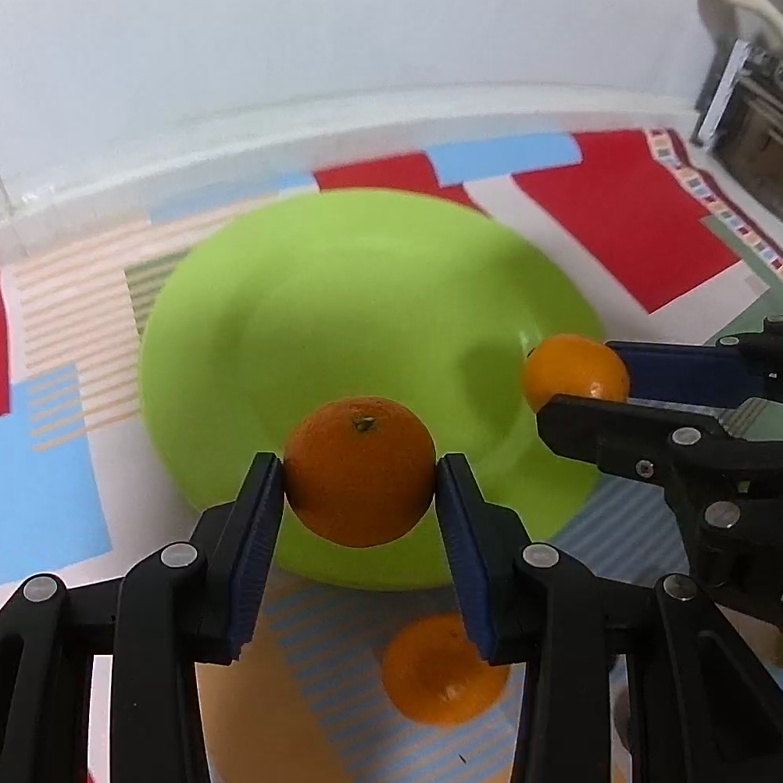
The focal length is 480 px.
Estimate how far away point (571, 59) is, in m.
0.330
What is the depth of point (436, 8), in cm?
25.4
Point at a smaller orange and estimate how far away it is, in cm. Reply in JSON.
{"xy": [566, 365], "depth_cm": 12.9}
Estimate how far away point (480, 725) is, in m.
0.126
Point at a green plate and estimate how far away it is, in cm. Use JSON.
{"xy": [418, 302], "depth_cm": 24.4}
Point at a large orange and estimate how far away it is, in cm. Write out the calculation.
Pixel: (357, 463)
Edge pixels: (284, 472), (434, 472)
Apparent span = 434 - 284 = 150 px
True span ~ 3.4 cm
Depth = focal length * true span / apparent span = 480 * 3.4 / 150 = 10.9 cm
